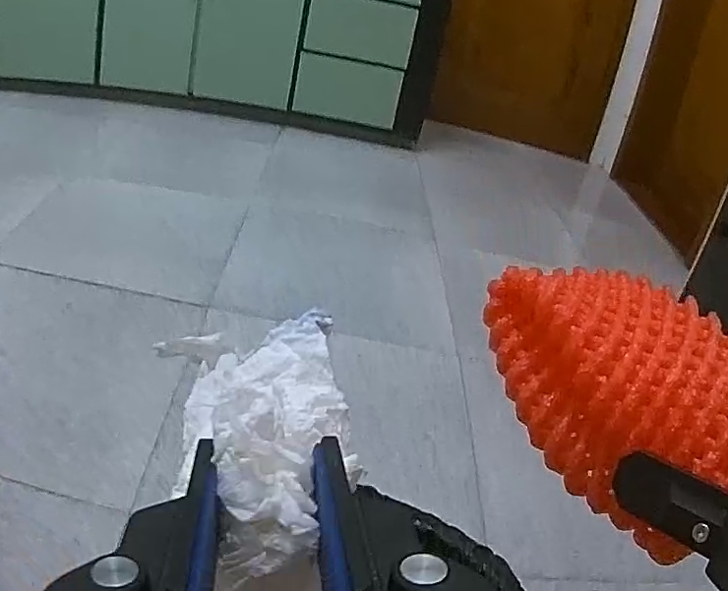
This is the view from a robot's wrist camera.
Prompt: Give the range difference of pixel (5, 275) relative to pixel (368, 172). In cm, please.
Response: -82.4 cm.

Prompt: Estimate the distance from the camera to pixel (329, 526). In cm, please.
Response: 9.3 cm.

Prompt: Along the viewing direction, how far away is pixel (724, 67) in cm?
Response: 198.3 cm.

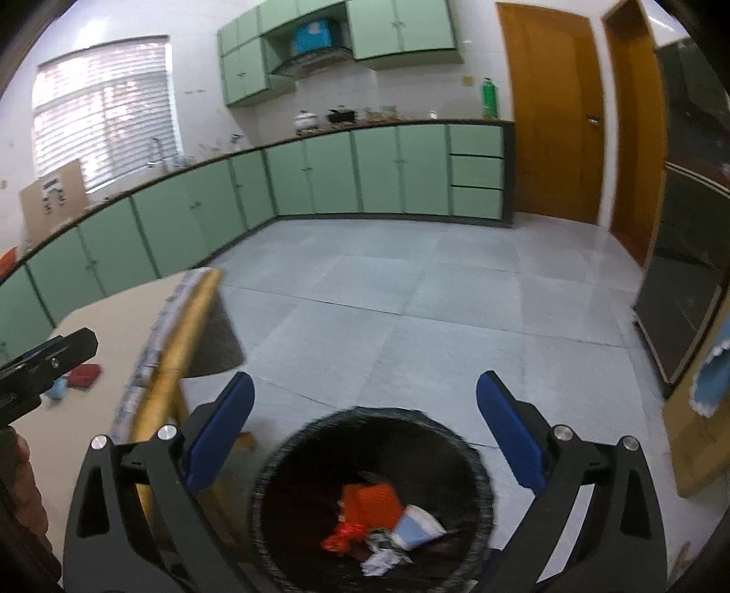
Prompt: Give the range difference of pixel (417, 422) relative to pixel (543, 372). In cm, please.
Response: -36.2 cm.

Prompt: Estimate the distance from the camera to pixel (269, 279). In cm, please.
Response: 152.2 cm.

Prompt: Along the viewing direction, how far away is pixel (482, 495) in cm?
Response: 27.1 cm.

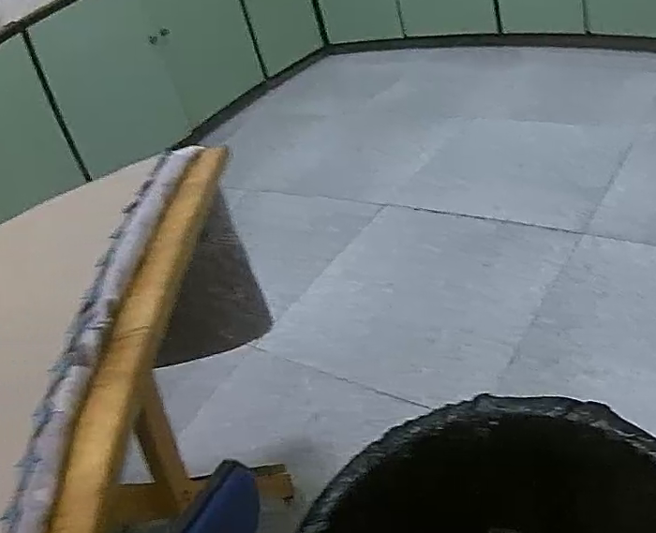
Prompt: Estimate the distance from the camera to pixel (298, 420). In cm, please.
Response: 93.1 cm.

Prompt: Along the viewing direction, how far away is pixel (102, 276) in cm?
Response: 41.8 cm.

